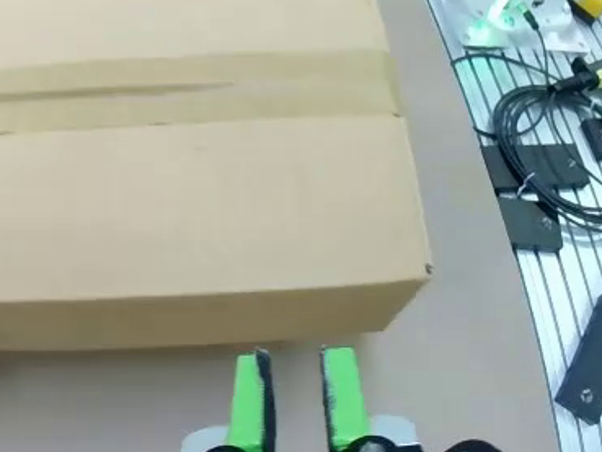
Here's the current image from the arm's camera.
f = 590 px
the depth at the spot at column 366, row 84, in centimetres?

33.7 cm

Depth estimate for the spot at column 464, row 139, please. (Unit: centimetres)

53.9 cm

From where this photo was taken, how far away is the spot at column 566, row 304, in centimetres?

64.5 cm

Could you check which is nearer to the camera, the spot at column 33, row 333 or the spot at column 491, row 328?

The spot at column 33, row 333

does the spot at column 250, row 209 sit further than 60 cm away from the lens
Write 1 for yes and 0 for no.

0

So how far away from us is the spot at column 372, row 126 in this picture, in centimetres?

32.7 cm

